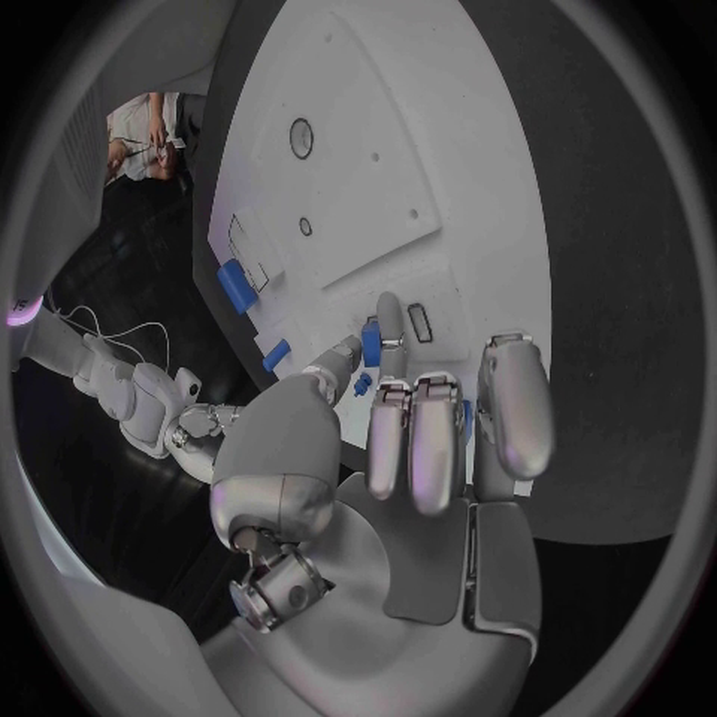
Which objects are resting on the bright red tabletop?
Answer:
The tabletop is white, not red.
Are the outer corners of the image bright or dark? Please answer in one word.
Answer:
Dark
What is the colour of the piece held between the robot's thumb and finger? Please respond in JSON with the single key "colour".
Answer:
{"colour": "blue"}
Which is the far one, the point at (244, 354) or the point at (442, 150)?
Answer:
The point at (244, 354)
what is distance of the point at (360, 435) to the camera
Answer:
28.8 cm
